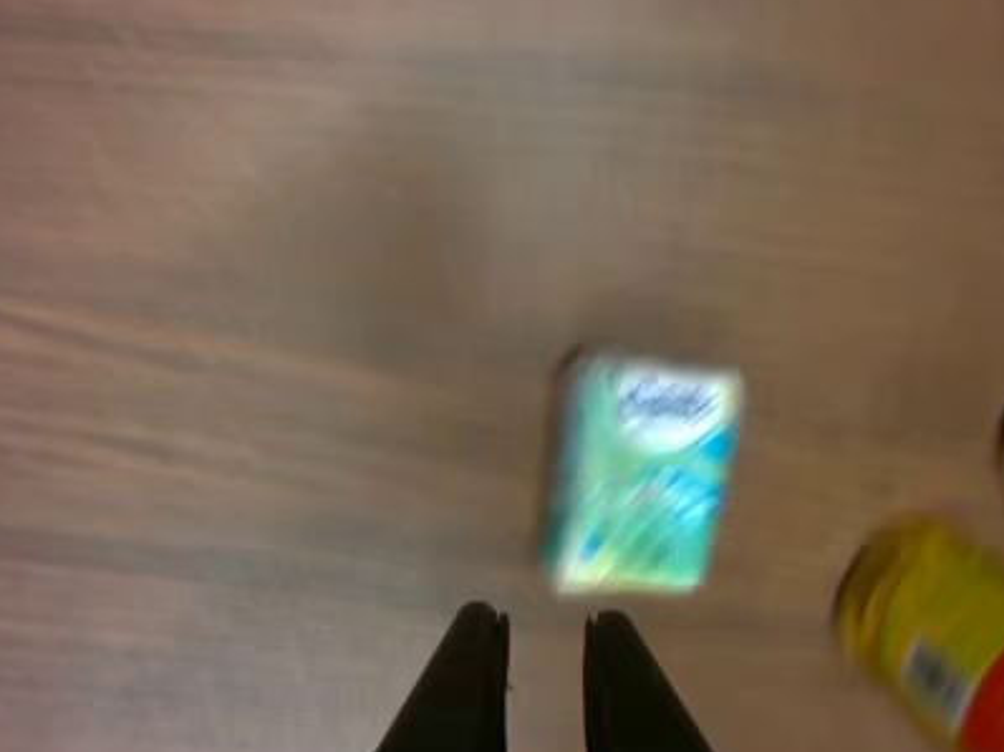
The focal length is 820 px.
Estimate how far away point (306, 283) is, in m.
0.258
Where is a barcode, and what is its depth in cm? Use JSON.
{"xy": [934, 680], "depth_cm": 26.9}
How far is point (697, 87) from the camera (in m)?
0.269
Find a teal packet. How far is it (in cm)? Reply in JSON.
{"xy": [654, 412], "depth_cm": 24.8}
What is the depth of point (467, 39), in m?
0.254
